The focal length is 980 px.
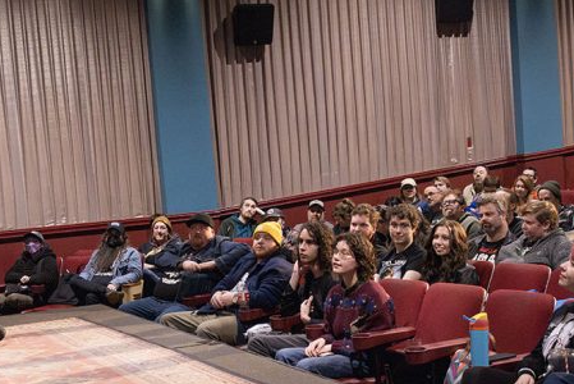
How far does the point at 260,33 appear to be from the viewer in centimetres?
922

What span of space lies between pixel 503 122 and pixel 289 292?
6.03 metres

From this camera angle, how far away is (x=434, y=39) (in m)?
10.5

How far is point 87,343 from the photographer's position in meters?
4.85

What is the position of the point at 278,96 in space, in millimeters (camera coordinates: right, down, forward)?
(-94, -905, 9547)

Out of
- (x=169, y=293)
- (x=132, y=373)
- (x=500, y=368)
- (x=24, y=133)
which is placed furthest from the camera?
(x=24, y=133)

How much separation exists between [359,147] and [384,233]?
137 inches

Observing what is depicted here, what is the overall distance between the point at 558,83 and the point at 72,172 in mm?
5486

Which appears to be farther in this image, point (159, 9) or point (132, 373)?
point (159, 9)

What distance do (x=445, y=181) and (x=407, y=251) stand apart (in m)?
3.74

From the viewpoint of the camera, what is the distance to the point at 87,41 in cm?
876

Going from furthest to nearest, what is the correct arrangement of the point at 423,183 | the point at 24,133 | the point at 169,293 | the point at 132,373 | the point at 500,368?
the point at 423,183, the point at 24,133, the point at 169,293, the point at 132,373, the point at 500,368

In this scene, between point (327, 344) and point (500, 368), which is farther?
point (327, 344)

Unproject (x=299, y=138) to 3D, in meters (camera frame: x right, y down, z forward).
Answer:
(0.12, -0.51, 9.66)

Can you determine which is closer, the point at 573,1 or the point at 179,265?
the point at 179,265

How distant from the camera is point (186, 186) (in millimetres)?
8918

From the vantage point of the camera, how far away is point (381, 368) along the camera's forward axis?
3.78 m

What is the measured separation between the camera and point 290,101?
31.6 ft

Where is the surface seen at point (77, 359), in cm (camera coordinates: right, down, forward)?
(-95, 76, 438)

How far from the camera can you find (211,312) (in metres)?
6.16

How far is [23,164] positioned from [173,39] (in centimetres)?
175

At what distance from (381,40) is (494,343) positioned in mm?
6610

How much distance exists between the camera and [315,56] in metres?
9.75
